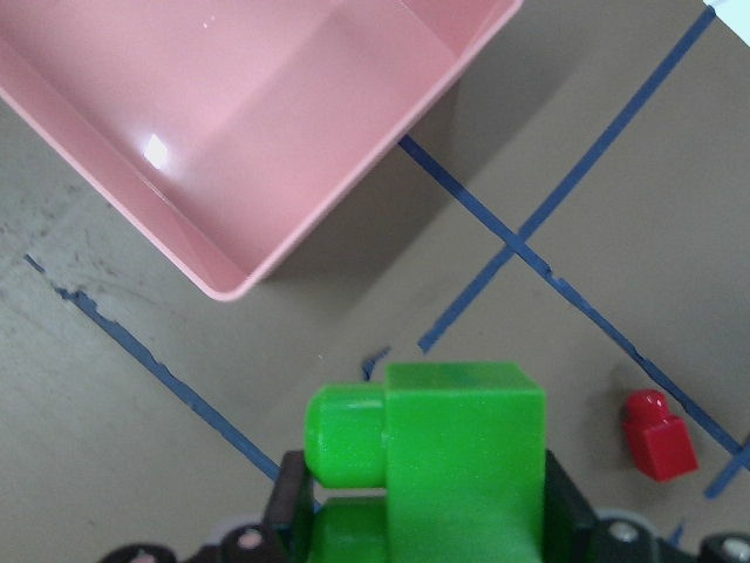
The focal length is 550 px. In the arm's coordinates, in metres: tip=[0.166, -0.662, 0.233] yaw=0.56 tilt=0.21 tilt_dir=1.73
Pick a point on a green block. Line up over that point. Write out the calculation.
Green block: pixel (449, 434)
Going straight down, the gripper lands at: (417, 477)
Gap right in the picture ≈ 0.003 m
Gap up in the picture ≈ 0.020 m
Picture right, in the arm's axes = (cos(yaw), sin(yaw)) = (cos(0.56), sin(0.56)) = (0.847, 0.531)
Picture up, in the arm's axes = (-sin(yaw), cos(yaw)) = (-0.531, 0.847)
Move = gap right * picture right + gap up * picture up = 0.003 * (0.847, 0.531) + 0.020 * (-0.531, 0.847) = (-0.008, 0.019) m
New position = tip + move = (0.166, -0.662) + (-0.008, 0.019) = (0.158, -0.643) m
Length of the move = sqrt((-0.008)^2 + 0.019^2) = 0.021 m
Already lined up (within 0.02 m)? 0.021 >= 0.02, so no
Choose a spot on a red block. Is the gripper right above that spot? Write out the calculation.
Red block: pixel (658, 434)
Going straight down, the gripper lands at: (417, 477)
Gap right in the picture ≈ 0.195 m
Gap up in the picture ≈ -0.034 m (as if seen from straight overhead; perspective puts the point's pixel above the landing spot)
Picture right, in the arm's axes = (cos(yaw), sin(yaw)) = (cos(0.56), sin(0.56)) = (0.847, 0.531)
Picture up, in the arm's axes = (-sin(yaw), cos(yaw)) = (-0.531, 0.847)
Move = gap right * picture right + gap up * picture up = 0.195 * (0.847, 0.531) + (-0.034) * (-0.531, 0.847) = (0.183, 0.075) m
New position = tip + move = (0.166, -0.662) + (0.183, 0.075) = (0.349, -0.587) m
Length of the move = sqrt(0.183^2 + 0.075^2) = 0.198 m
Lined up (within 0.02 m)? 0.198 >= 0.02, so no
